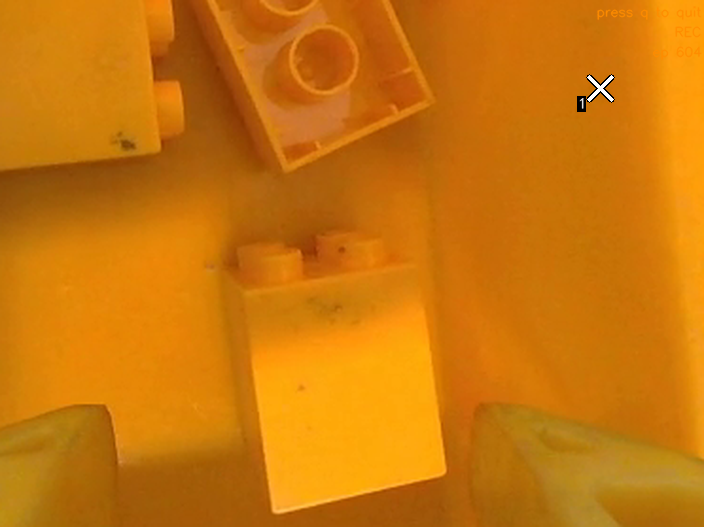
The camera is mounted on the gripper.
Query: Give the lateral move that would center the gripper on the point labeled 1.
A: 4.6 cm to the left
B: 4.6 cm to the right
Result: B
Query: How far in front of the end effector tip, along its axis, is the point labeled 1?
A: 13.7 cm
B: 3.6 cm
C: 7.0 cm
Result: B
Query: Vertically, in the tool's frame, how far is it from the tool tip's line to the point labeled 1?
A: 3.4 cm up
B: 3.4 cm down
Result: A
